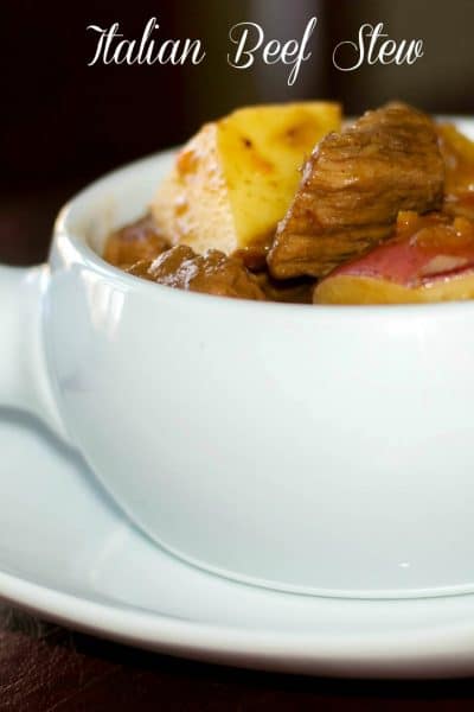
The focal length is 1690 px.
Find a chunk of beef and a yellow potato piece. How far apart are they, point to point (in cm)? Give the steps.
Chunk of beef: at (358, 190), depth ≈ 28.6 cm
Yellow potato piece: at (239, 176), depth ≈ 30.4 cm
Gap in the image plane ≈ 2.0 cm
Depth gap = 30.4 − 28.6 = 1.8 cm
Distance = √(gap in the image plane² + depth gap²) = √(2.0² + 1.8²) = 2.7 cm
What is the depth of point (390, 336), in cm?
25.8
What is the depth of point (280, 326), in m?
0.262
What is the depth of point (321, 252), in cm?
28.4
